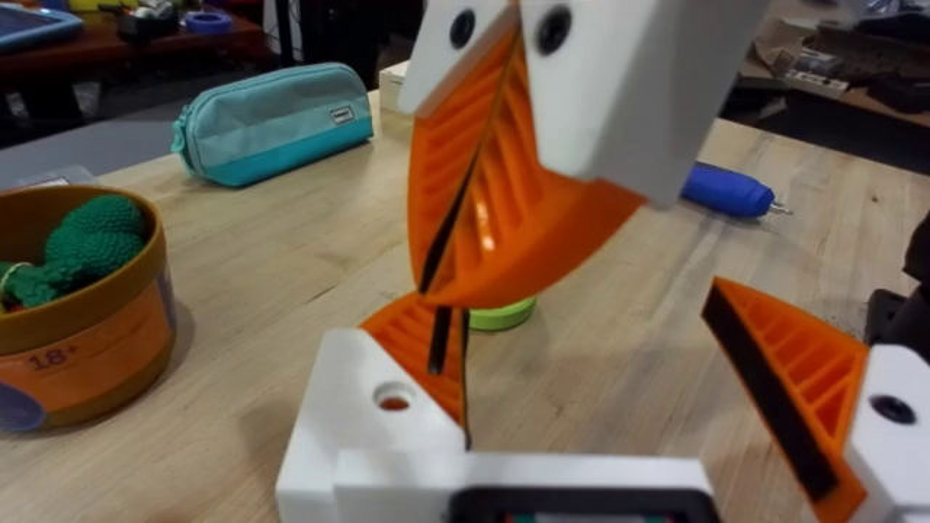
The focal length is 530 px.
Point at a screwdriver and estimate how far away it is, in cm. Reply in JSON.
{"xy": [727, 189], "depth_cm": 58.2}
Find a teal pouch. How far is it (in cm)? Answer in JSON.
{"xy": [276, 124], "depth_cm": 57.1}
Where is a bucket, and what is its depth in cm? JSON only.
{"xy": [102, 349], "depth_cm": 29.5}
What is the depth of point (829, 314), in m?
0.469
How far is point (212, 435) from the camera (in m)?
0.321
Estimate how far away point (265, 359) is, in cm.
37.3
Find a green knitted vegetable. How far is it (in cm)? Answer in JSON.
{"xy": [80, 240], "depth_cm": 31.2}
